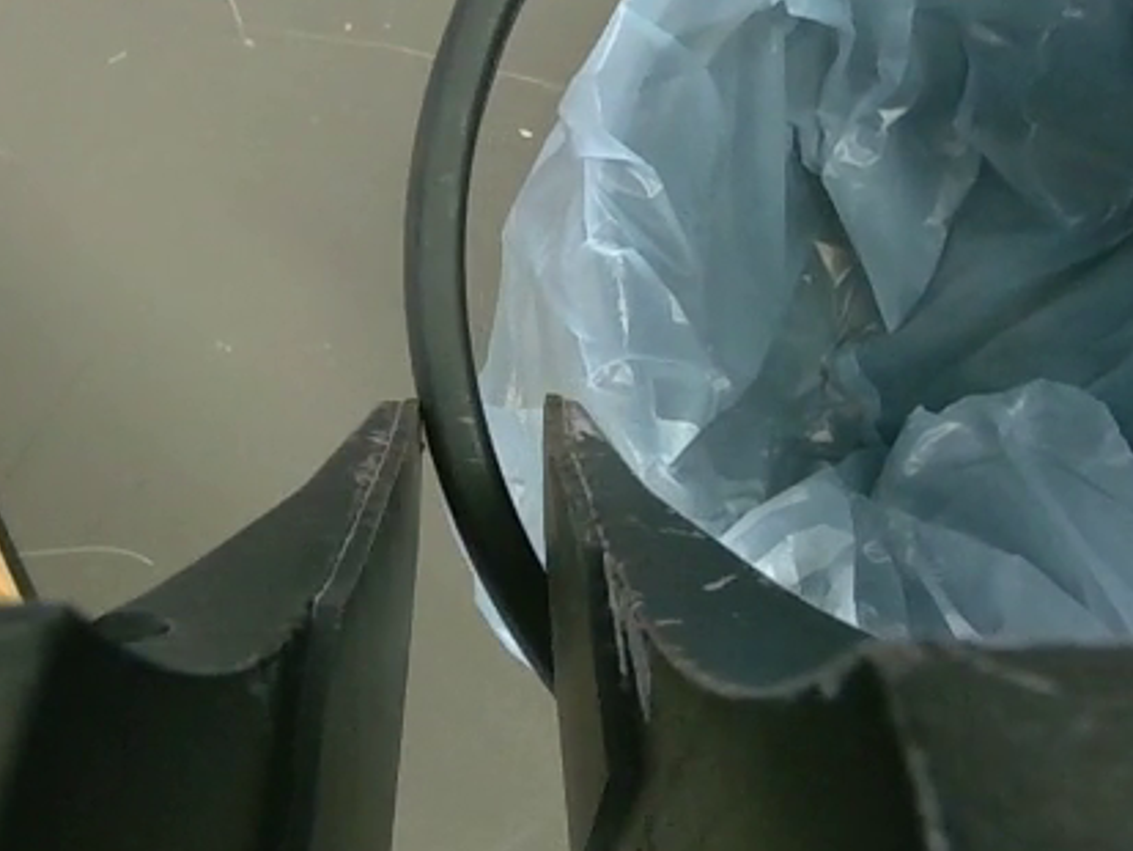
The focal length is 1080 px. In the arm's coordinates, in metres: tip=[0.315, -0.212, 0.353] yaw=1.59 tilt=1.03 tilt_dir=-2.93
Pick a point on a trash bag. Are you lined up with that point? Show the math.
Trash bag: pixel (923, 226)
Spot straight below the gripper: (476, 428)
Gap right in the picture: about 0.081 m
Gap up in the picture: about 0.071 m
Picture right, in the arm's axes = (cos(yaw), sin(yaw)) = (cos(1.59), sin(1.59)) = (-0.019, 1.000)
Picture up, in the arm's axes = (-sin(yaw), cos(yaw)) = (-1.000, -0.019)
Move = gap right * picture right + gap up * picture up = 0.081 * (-0.019, 1.000) + 0.071 * (-1.000, -0.019) = (-0.073, 0.080) m
Goal = tip + move = (0.315, -0.212) + (-0.073, 0.080) = (0.242, -0.132) m
Length of the move = sqrt((-0.073)^2 + 0.080^2) = 0.108 m
Lined up (within 0.02 m)? 0.108 >= 0.02, so no
